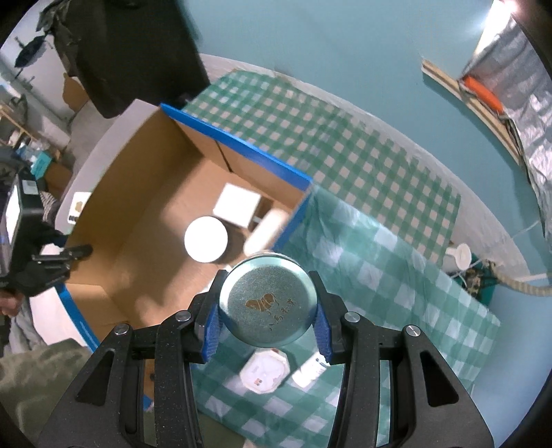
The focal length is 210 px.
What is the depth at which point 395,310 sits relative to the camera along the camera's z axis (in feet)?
0.784

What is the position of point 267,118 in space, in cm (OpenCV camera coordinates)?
(0.2, -40.0, 74.0)

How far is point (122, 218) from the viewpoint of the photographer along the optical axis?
272 millimetres

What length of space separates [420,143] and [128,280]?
90.1cm

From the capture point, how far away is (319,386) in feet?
0.730

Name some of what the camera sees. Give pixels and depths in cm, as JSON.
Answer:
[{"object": "cardboard box", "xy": [138, 207], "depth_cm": 29.3}, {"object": "white octagonal container", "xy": [264, 374], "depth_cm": 21.7}, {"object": "round teal tin", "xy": [267, 303], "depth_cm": 9.4}, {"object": "small bottle", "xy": [312, 367], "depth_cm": 21.1}]

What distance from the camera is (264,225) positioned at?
24.8 centimetres

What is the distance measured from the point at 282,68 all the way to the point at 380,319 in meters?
0.891

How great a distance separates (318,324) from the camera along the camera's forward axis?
8.6 centimetres

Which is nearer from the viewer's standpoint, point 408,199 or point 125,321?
point 125,321

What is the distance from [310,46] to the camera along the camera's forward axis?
51.8 cm

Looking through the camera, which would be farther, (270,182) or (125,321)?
(125,321)

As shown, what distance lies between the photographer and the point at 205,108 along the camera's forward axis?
77.4 centimetres

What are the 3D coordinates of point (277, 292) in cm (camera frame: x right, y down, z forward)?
(0.5, 3.2, 9.5)

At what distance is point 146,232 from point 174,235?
0.055 m

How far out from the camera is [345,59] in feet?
1.613

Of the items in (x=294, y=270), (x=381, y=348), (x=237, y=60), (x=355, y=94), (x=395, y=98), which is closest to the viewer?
(x=381, y=348)

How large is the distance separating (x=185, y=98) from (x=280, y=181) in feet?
3.661
